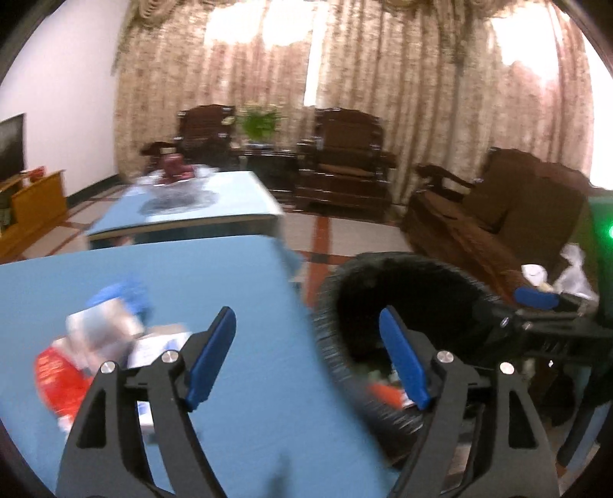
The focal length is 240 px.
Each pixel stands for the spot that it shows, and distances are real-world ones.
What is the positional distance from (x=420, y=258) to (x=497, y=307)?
286 millimetres

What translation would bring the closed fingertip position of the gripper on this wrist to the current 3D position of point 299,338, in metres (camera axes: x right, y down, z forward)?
(-0.011, 0.069, 0.136)

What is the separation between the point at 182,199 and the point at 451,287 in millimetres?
697

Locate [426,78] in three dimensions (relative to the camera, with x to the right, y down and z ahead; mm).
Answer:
(1352, -1974, 1887)

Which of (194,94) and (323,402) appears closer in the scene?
(323,402)

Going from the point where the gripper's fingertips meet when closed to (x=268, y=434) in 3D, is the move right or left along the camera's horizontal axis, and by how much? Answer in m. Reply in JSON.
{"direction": "left", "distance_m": 0.035}

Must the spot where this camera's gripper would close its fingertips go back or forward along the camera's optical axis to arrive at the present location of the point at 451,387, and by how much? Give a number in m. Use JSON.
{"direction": "back", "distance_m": 0.075}

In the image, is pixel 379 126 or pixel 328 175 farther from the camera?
pixel 379 126

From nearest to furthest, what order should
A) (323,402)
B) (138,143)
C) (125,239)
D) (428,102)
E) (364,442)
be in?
(364,442) < (323,402) < (125,239) < (428,102) < (138,143)

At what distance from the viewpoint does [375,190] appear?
1856mm

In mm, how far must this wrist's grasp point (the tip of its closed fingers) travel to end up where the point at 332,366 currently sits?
106

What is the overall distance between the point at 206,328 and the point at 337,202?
5.829 feet

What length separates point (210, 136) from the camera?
7.306ft

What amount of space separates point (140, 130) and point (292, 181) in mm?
2500

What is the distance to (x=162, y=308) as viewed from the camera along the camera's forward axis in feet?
0.899

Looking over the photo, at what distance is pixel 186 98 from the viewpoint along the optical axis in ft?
7.165

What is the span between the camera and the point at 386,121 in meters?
2.210

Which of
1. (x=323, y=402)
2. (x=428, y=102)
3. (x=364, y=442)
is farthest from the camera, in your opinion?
(x=428, y=102)

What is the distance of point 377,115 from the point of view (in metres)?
2.200

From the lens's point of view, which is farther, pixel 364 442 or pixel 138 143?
pixel 138 143

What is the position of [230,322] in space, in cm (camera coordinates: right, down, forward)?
(-3.8, 3.4, 10.6)

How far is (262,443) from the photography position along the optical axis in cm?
15.1

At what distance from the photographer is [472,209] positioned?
4.669 feet

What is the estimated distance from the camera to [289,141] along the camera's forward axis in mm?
2423

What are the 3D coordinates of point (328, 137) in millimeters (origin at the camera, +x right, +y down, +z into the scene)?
(205, -1167, 2211)

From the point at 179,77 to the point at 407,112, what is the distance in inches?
110.46

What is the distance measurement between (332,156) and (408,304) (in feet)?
6.870
